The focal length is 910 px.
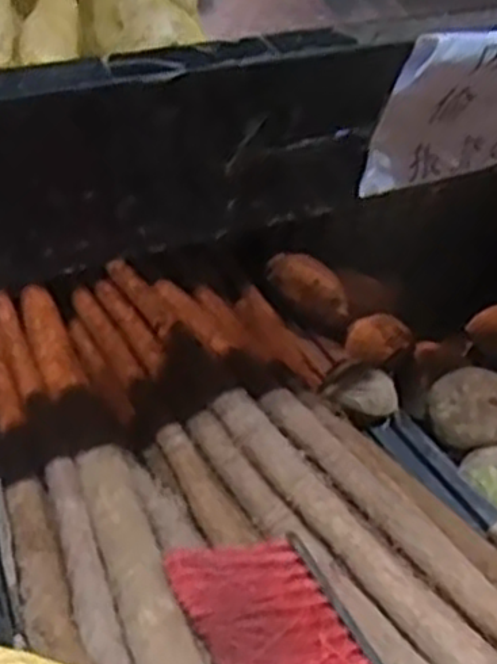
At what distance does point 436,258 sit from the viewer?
116.3 centimetres

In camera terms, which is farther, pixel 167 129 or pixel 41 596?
pixel 41 596

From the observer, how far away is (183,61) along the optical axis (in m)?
0.429

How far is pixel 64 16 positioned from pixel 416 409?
637 mm

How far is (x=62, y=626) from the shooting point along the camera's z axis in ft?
1.996

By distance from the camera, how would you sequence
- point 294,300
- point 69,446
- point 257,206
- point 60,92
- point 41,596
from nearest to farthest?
point 60,92 → point 257,206 → point 41,596 → point 69,446 → point 294,300

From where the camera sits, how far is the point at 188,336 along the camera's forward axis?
0.812 m

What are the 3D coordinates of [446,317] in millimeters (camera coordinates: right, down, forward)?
(260, -19, 1186)

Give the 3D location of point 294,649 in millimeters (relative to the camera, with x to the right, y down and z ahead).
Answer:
(29, 198, 561)

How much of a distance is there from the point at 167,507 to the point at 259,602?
14.0 centimetres

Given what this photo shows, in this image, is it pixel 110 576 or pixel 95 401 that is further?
pixel 95 401

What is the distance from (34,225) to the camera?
46.9 cm

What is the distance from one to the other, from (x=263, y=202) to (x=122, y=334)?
0.336 m

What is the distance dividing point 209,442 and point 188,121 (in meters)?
0.346

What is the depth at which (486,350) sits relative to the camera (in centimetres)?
106.2

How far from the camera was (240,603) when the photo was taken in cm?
59.2

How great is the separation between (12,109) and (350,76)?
0.177 metres

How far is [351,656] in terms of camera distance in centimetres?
54.5

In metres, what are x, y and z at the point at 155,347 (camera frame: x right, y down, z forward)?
(-0.083, 0.014, 0.822)

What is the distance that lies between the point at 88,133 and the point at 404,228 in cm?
76.1

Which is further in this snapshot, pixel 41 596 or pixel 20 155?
pixel 41 596

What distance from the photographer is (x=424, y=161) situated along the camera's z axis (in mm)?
569

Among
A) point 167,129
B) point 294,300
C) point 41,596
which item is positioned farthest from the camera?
point 294,300
